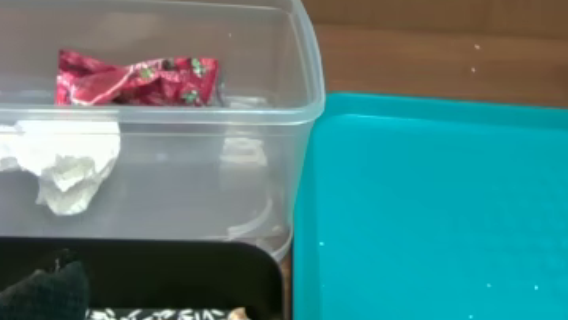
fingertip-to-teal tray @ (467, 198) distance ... 11.7 in.
